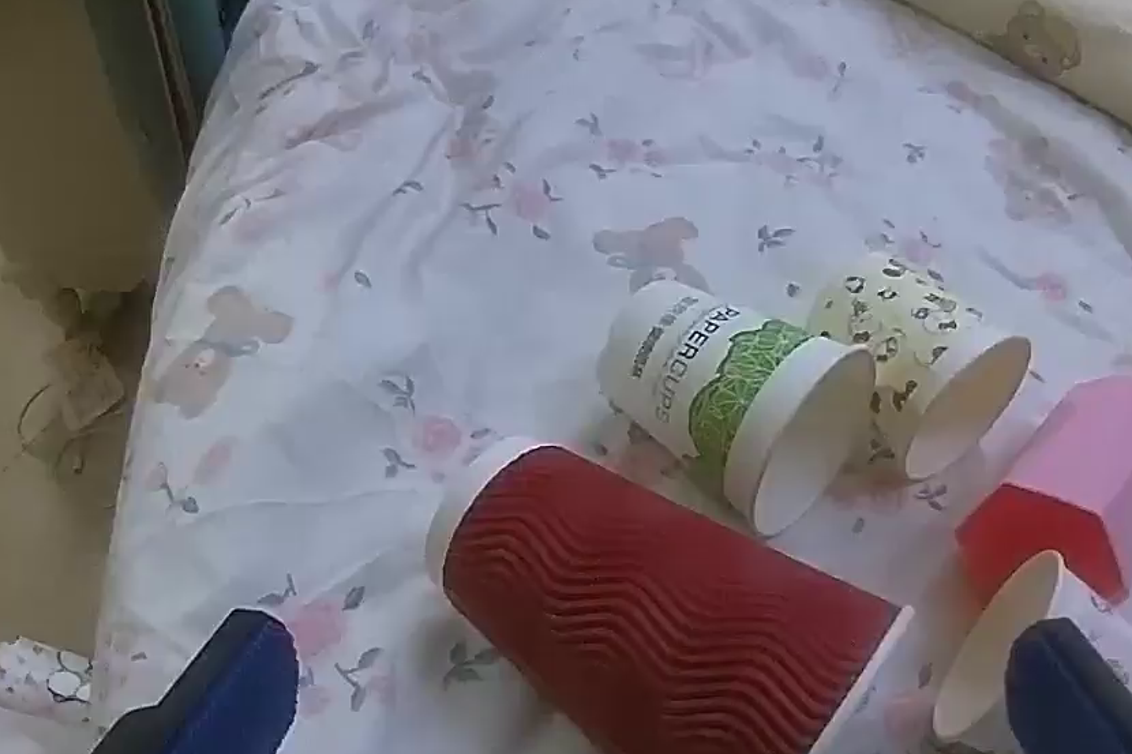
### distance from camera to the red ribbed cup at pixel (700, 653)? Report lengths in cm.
19.8cm

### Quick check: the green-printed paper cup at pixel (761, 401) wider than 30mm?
yes

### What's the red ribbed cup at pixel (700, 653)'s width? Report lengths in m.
0.067m

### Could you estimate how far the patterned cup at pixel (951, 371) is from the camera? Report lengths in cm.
27.9cm

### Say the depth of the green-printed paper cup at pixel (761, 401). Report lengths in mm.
261mm

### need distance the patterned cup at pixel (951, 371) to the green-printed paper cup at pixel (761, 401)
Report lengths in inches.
2.9in

